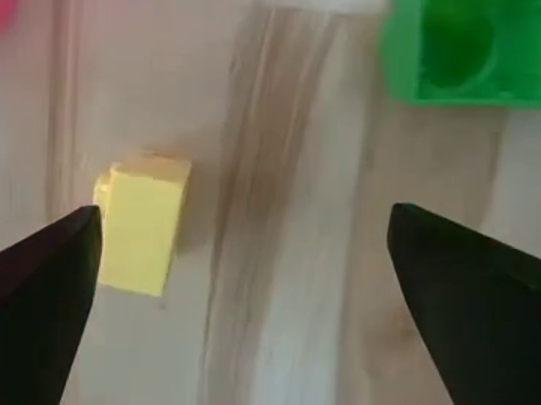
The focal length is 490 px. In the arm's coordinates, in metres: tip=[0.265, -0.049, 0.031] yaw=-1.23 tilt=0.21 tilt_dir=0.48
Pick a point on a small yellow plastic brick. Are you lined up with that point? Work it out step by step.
Small yellow plastic brick: pixel (138, 189)
Going straight down, the gripper lands at: (241, 177)
Offset right in the image ≈ -0.029 m
Offset up in the image ≈ 0.003 m
Image right, in the arm's axes = (cos(yaw), sin(yaw)) = (cos(-1.23), sin(-1.23)) = (0.334, -0.942)
Image up, in the arm's axes = (-sin(yaw), cos(yaw)) = (0.942, 0.334)
Move = offset right · image right + offset up · image up = -0.029 · (0.334, -0.942) + 0.003 · (0.942, 0.334) = (-0.007, 0.028) m
New position = tip + move = (0.265, -0.049) + (-0.007, 0.028) = (0.258, -0.021) m
Distance to move = √((-0.007)² + 0.028²) = 0.029 m
Lined up (within 0.02 m)? 0.029 ≥ 0.02, so no
